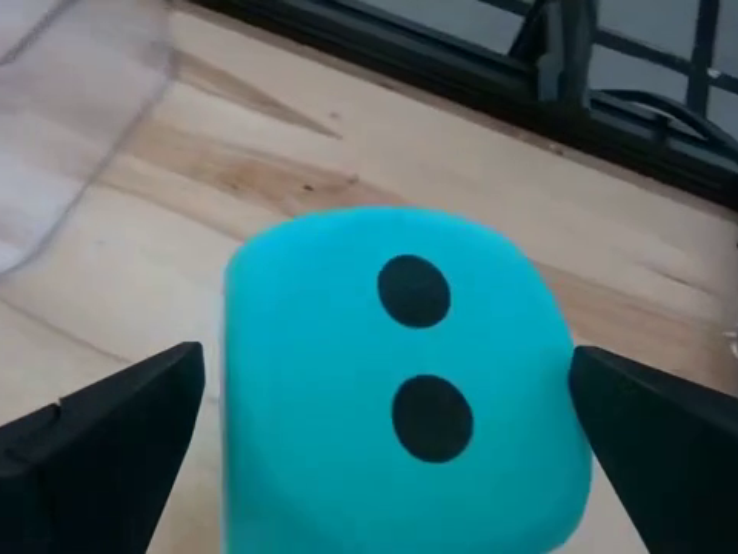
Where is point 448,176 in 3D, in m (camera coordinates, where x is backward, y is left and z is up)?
(-0.232, -0.036, 0.046)

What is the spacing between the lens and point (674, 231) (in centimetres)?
23.9

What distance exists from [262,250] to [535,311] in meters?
0.067

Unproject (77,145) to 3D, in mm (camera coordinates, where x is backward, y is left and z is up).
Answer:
(-208, 126, 57)

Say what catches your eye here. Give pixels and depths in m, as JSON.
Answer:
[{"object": "cyan die", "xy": [395, 385], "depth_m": 0.106}]

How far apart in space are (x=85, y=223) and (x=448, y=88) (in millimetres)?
177

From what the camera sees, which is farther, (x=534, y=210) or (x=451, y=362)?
(x=534, y=210)

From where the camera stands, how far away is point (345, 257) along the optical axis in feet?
0.380

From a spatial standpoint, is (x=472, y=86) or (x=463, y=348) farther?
(x=472, y=86)

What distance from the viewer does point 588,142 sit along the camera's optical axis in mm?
247

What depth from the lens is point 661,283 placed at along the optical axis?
225 millimetres

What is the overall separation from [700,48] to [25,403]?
2.133 meters

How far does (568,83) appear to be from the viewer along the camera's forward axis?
230 millimetres

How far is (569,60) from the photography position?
0.230m

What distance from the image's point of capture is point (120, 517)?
0.073 metres

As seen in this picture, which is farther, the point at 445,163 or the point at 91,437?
the point at 445,163

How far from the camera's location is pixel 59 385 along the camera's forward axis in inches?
6.59

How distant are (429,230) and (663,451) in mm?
67
